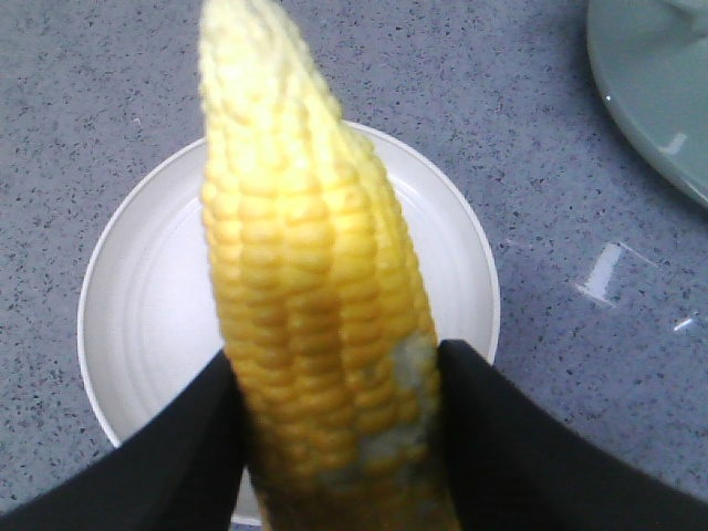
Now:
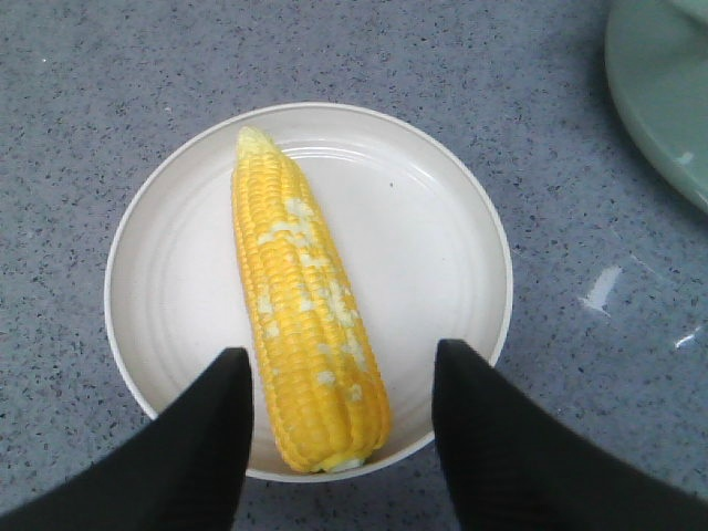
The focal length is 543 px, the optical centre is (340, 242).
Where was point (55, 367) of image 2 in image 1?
[36, 397]
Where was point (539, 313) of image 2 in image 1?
[525, 315]
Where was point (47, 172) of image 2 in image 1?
[17, 194]
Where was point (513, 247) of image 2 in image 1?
[497, 246]
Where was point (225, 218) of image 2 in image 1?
[198, 234]
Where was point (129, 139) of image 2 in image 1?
[99, 155]
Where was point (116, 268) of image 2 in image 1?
[88, 295]
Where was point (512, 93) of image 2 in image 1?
[492, 81]
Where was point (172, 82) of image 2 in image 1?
[139, 91]
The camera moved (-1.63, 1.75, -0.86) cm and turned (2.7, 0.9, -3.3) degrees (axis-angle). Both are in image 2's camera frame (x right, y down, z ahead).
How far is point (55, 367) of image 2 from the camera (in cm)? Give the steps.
Match in image 1: (36, 397)
Lens distortion: small
With the camera's turn undone = (36, 397) rotated by (-2.7, -0.9, 3.3) degrees = (11, 408)
Parallax in x = 11 - 55 = -44 px
Pixels from centre = 11 - 340 = -329 px
Depth = (focal length * move right - pixels from centre * move ahead) / parallax = (543 * (-1.63) - (-329) * (-0.86)) / (-44) = (-885.09 - 282.94) / (-44) = -1168.03 / (-44) = 26.5 cm
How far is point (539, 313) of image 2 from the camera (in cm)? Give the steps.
Match in image 1: (525, 315)
Lens distortion: small
With the camera's turn undone = (525, 315) rotated by (-2.7, -0.9, 3.3) degrees = (512, 351)
Parallax in y = 351 - 313 = 38 px
Pixels from centre = 351 - 242 = 109 px
Depth = (focal length * move down - pixels from centre * move ahead) / parallax = (543 * 1.75 - 109 * (-0.86)) / 38 = (950.25 - (-93.74)) / 38 = 1043.99 / 38 = 27.5 cm
